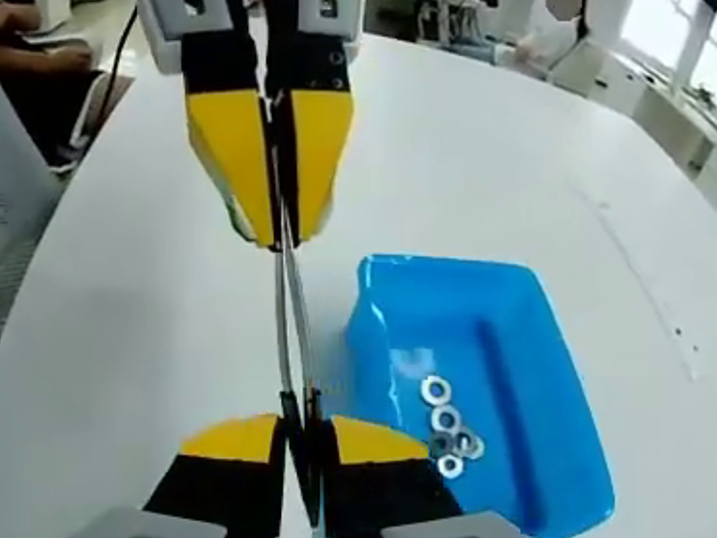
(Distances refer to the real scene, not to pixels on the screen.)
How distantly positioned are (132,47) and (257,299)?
2.619m

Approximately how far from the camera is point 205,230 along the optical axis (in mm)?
277

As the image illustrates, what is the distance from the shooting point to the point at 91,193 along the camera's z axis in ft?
0.880

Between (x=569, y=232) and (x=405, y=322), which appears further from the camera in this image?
(x=569, y=232)

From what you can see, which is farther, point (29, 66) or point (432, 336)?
point (29, 66)

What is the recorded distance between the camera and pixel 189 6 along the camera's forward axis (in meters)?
0.102

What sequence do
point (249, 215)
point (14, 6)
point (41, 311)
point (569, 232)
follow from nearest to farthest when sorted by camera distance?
point (249, 215) → point (41, 311) → point (569, 232) → point (14, 6)

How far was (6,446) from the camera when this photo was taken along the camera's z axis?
0.139 m

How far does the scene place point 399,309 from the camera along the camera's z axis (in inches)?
10.17

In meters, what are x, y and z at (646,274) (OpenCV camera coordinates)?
(0.349, 0.015, 0.403)

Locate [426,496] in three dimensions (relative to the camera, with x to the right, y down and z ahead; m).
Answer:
(0.015, 0.045, 0.072)

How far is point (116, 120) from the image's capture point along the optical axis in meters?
0.339

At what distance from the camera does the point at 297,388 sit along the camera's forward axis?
0.722ft

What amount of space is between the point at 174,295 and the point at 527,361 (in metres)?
0.227

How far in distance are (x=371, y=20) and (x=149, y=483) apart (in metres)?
2.498

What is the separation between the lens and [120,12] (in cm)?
248.5

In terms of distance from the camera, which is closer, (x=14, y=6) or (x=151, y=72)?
(x=151, y=72)

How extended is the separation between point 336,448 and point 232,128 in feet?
0.298

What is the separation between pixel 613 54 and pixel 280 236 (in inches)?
155.71

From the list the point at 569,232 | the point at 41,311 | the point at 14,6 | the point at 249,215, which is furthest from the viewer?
the point at 14,6

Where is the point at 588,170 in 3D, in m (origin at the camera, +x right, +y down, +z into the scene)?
(0.361, -0.142, 0.548)

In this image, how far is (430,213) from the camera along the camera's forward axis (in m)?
0.361

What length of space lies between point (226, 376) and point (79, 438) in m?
0.090
